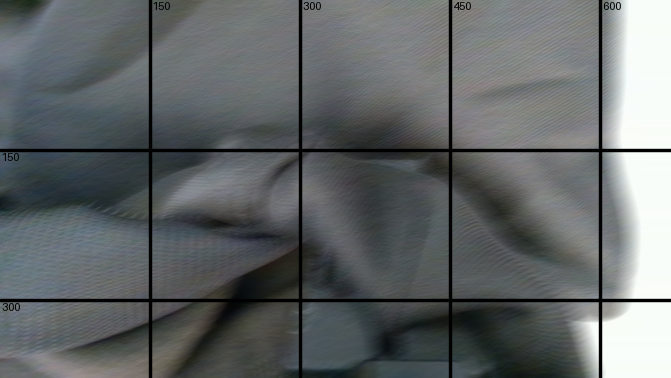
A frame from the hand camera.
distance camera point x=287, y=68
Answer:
11.8 centimetres.
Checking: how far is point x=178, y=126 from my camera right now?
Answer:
12.3 centimetres.
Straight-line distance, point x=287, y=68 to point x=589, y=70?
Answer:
10.0 centimetres.
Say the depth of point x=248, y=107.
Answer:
12.1 centimetres.
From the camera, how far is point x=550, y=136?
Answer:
11.2 centimetres.
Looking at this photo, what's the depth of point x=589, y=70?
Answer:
10.8 centimetres.
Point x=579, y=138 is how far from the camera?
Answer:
11.1 centimetres.
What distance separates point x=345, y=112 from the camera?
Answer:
11.9 centimetres.
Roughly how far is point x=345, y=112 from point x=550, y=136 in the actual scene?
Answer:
6.9 centimetres.
